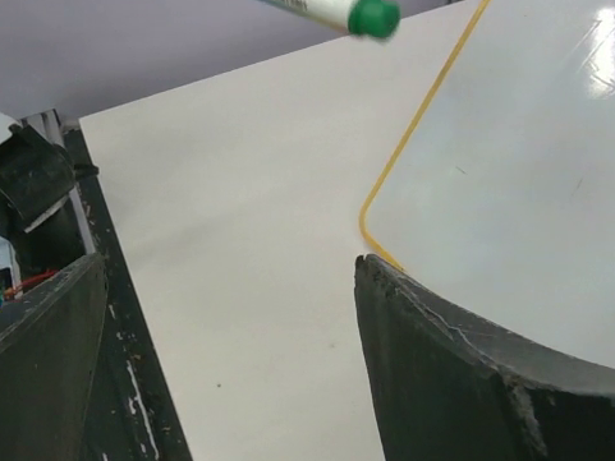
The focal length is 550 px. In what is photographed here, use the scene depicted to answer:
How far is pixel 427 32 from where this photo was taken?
88.0cm

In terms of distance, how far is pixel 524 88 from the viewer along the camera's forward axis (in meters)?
0.447

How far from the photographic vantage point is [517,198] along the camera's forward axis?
1.461ft

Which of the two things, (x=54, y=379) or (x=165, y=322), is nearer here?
(x=54, y=379)

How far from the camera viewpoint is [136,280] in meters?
0.548

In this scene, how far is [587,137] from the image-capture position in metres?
0.411

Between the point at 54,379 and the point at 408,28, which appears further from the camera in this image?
the point at 408,28

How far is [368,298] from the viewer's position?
0.446 ft

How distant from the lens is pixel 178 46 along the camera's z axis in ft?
2.695

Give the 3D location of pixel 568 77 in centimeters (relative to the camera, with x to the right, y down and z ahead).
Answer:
(18.8, -11.3, 42.4)

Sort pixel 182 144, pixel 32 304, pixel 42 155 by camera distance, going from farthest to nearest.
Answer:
pixel 182 144
pixel 42 155
pixel 32 304

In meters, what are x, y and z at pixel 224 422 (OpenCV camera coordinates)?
(-0.068, 0.153, 0.443)

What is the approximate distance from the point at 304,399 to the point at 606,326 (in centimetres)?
22.0

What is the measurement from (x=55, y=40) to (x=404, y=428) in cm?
77.9

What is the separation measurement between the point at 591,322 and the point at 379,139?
1.163 feet

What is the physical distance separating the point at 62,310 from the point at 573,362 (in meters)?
0.088

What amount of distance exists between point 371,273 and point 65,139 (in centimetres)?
70.5

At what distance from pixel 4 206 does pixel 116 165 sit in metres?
0.237

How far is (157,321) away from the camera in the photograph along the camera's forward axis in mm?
512

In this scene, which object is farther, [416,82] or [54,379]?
[416,82]

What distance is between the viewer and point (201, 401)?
45.6cm

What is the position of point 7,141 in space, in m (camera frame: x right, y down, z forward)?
(-0.271, -0.080, 0.463)

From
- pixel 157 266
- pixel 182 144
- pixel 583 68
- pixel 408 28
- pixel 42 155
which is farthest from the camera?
pixel 408 28
